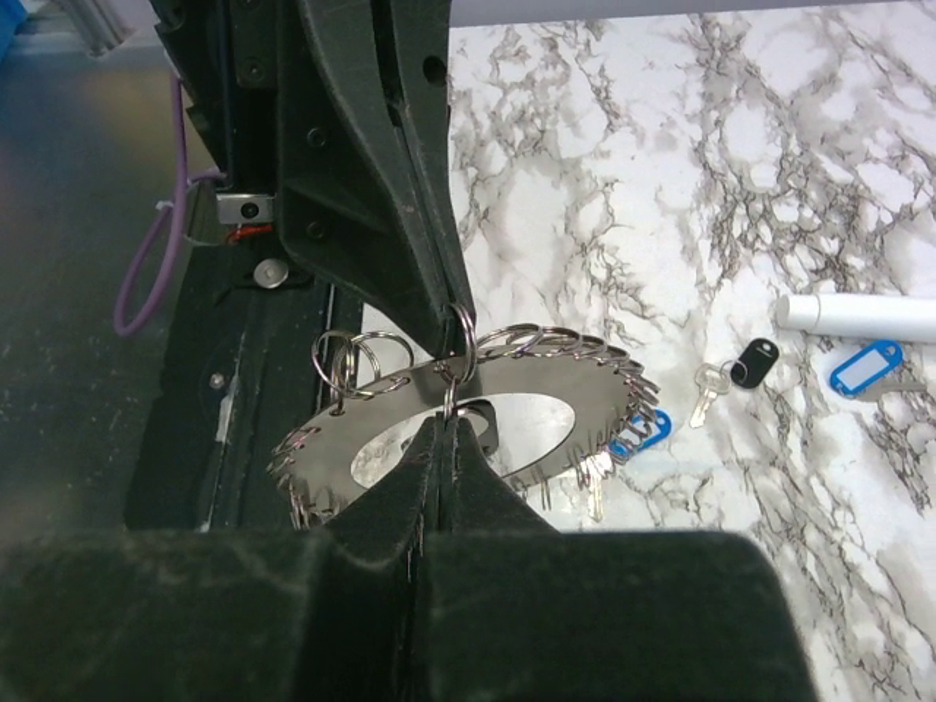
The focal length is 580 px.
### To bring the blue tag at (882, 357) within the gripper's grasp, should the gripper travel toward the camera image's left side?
No.

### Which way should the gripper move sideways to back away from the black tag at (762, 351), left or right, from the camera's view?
Left.

